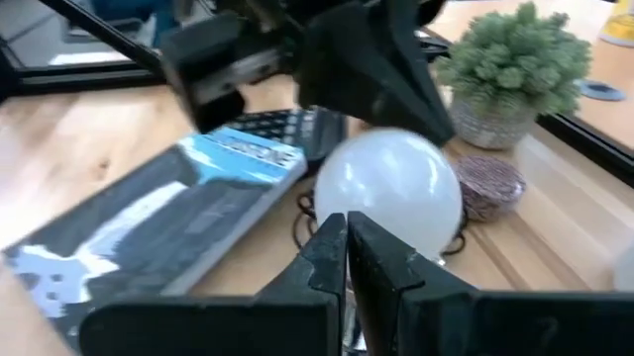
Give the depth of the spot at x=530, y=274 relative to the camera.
9.6 inches

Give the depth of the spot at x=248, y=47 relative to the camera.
5.8 inches

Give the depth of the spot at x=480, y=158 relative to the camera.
11.6 inches

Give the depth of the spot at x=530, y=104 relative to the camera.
12.2 inches

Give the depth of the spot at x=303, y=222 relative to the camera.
11.1 inches

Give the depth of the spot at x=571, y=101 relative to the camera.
12.1 inches

